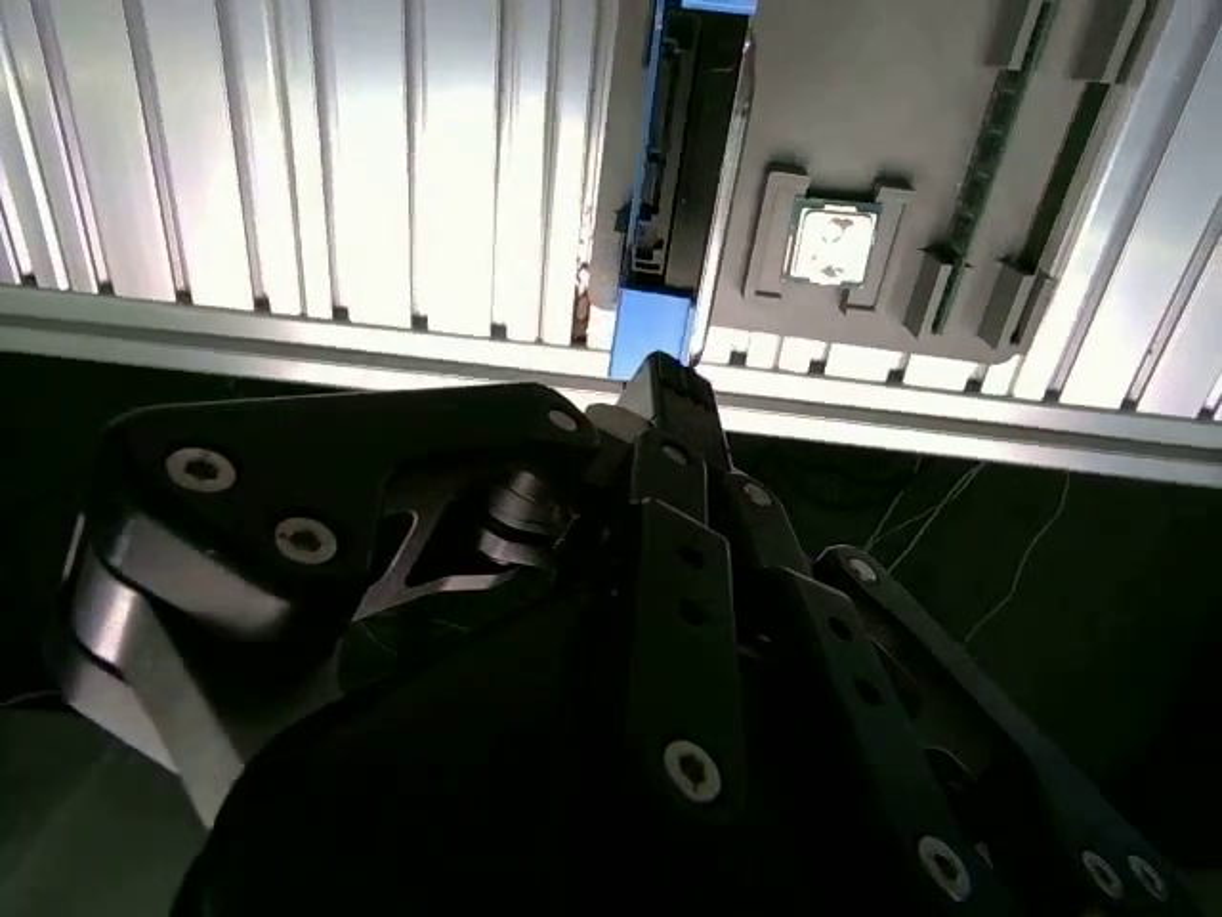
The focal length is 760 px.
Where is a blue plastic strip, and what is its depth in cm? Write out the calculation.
Location: (652, 319)
Endpoints: (615, 333), (685, 342)
Apparent size = sqrt((685 - 615)**2 + (342 - 333)**2) = 71 px
True size ~ 1.9 cm
Distance from the camera = focal length * true size / apparent size = 760 * 1.9 / 71 = 20.3 cm
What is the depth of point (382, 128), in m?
0.332
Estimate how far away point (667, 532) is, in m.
0.098
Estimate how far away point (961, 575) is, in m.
1.477
